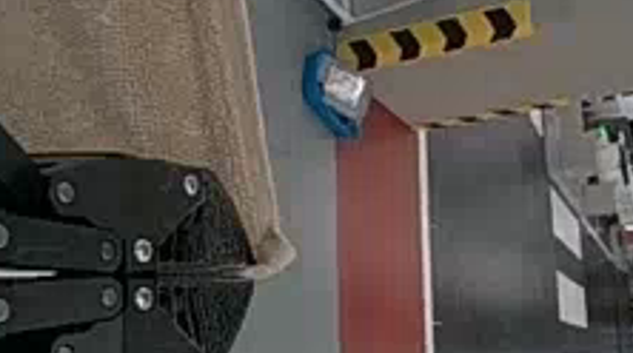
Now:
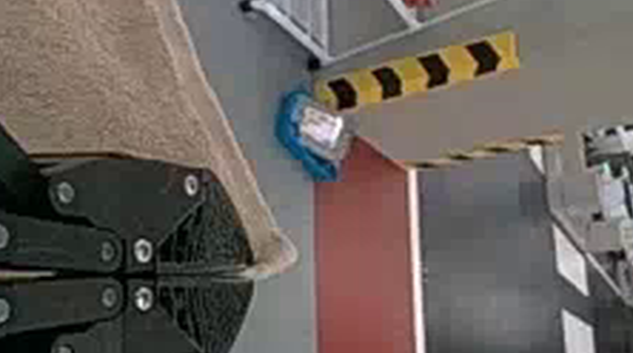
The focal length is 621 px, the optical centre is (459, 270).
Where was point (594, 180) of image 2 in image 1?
[591, 145]
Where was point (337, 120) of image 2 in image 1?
[359, 80]
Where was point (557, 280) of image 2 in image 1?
[553, 242]
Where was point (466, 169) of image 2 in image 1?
[470, 130]
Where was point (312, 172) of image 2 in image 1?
[334, 129]
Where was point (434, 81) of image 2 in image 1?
[452, 44]
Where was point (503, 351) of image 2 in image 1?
[501, 308]
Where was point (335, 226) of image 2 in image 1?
[353, 182]
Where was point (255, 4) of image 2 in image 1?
out of view
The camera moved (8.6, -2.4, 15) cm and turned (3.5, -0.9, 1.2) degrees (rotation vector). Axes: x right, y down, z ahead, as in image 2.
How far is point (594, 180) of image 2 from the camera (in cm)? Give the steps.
Same point in image 1: (591, 145)
Lens distortion: small
Without the rotation = (591, 145) rotated by (-3.5, 0.9, -1.2) degrees = (598, 181)
Parallax in x = 598 - 594 = 4 px, too small to triangulate
Estimated depth ≈ 698.1 cm
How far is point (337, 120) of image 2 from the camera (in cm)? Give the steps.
Same point in image 1: (359, 80)
Lens distortion: small
Without the rotation = (359, 80) rotated by (-3.5, 0.9, -1.2) degrees = (367, 123)
Parallax in x = 367 - 337 = 30 px
Pixels from centre = 367 - 459 = -92 px
Depth = (focal length × move right - pixels from centre × move ahead) / parallax = (621 × 8.6 - (-92) × 15) / 30 = (5340.6 - (-1380)) / 30 = 6720.6 / 30 = 224.0 cm
